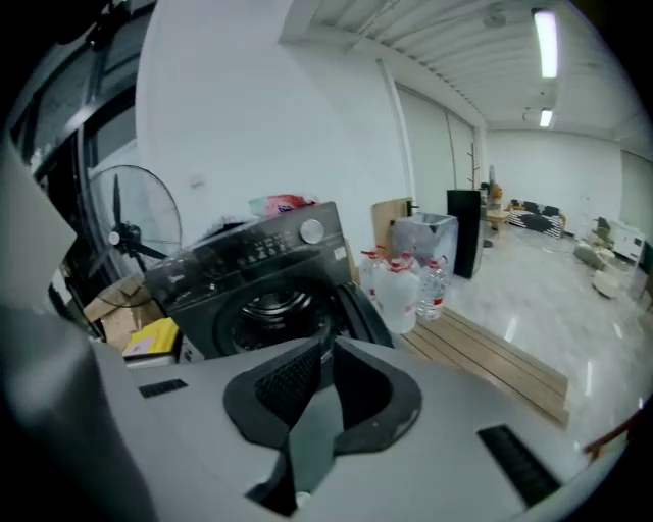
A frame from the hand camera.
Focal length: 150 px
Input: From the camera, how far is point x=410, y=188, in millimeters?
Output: 1505 mm or so.
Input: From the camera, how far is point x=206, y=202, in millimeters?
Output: 826 mm or so.
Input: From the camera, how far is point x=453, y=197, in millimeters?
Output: 1371 mm or so.
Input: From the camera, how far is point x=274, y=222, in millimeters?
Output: 366 mm or so.
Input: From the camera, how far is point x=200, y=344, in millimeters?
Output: 372 mm or so.
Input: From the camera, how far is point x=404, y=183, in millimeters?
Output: 1488 mm or so.
